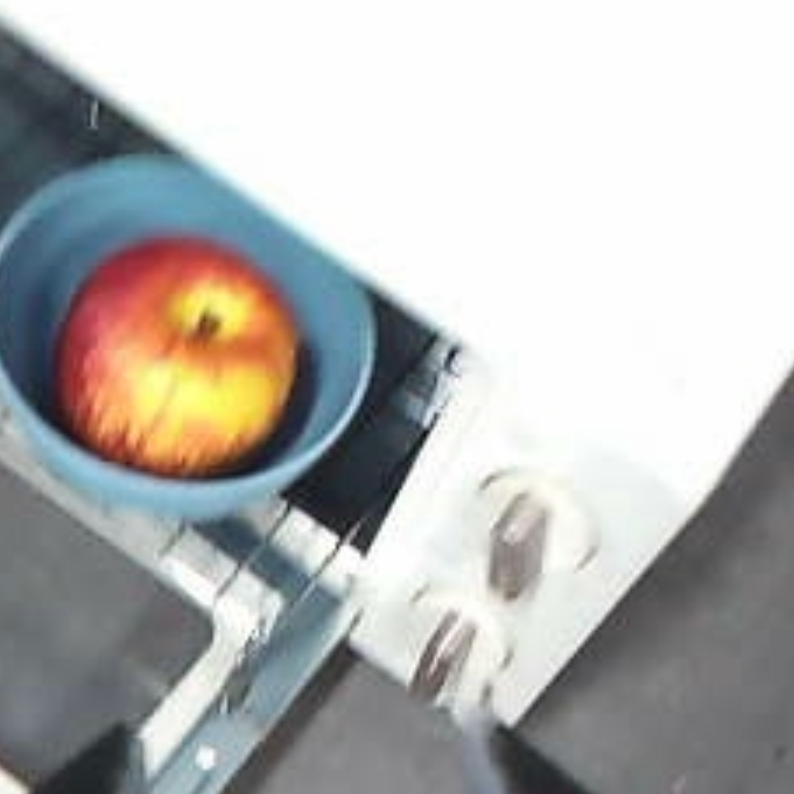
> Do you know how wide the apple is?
Approximately 6.8 cm
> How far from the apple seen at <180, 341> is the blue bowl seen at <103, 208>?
Approximately 6.2 cm
